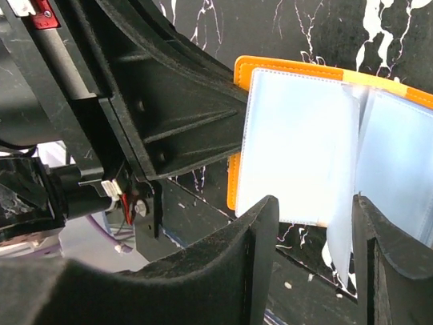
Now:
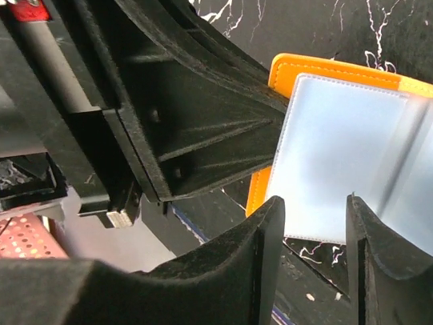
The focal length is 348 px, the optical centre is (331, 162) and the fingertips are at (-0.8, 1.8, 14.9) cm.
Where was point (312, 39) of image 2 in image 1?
[261, 50]
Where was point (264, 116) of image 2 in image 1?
[231, 107]
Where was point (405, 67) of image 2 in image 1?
[331, 57]
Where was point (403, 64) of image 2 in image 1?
[329, 55]
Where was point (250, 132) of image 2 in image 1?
[221, 121]
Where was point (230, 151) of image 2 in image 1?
[206, 140]
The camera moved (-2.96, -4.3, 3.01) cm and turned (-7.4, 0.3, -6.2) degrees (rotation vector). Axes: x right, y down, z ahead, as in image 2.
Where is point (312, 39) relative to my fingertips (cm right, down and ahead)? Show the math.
Match in image 1: (261, 50)
Lens distortion: small
Without the rotation = (261, 50) rotated by (7.4, -0.3, 6.2) degrees = (271, -10)
Shift in y = -10 - 39 = -49 px
Pixels from centre = -10 - 162 = -172 px
Depth = (focal length * move down - pixels from centre * move ahead) / shift = (348 * (-4.3) - (-172) * 3.01) / (-49) = (-1496.4 - (-517.72)) / (-49) = -978.68 / (-49) = 20.0 cm
Right of the camera = (x - centre x) * depth / focal length = (312 - 331) * 20.0 / 348 = -1.1 cm
Down from the camera = (y - centre y) * depth / focal length = (39 - 162) * 20.0 / 348 = -7.1 cm
From the fingertips = (right, down, depth) - fingertips = (-1.1, -7.1, 20.0) - (-0.8, 1.8, 14.9) = (-0.3, -8.9, 5.1) cm
Between the fingers? no
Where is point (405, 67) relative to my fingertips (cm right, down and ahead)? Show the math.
Match in image 1: (331, 57)
Lens distortion: small
Without the rotation = (331, 57) rotated by (7.4, -0.3, 6.2) degrees = (344, 6)
Shift in x = 344 - 405 = -61 px
Pixels from centre = 344 - 331 = 13 px
Depth = (focal length * move right - pixels from centre * move ahead) / shift = (348 * (-2.96) - 13 * 3.01) / (-61) = (-1030.08 - 39.13) / (-61) = -1069.21 / (-61) = 17.5 cm
Right of the camera = (x - centre x) * depth / focal length = (405 - 331) * 17.5 / 348 = 3.7 cm
Down from the camera = (y - centre y) * depth / focal length = (67 - 162) * 17.5 / 348 = -4.8 cm
From the fingertips = (right, down, depth) - fingertips = (3.7, -4.8, 17.5) - (-0.8, 1.8, 14.9) = (4.5, -6.6, 2.6) cm
Between the fingers? no
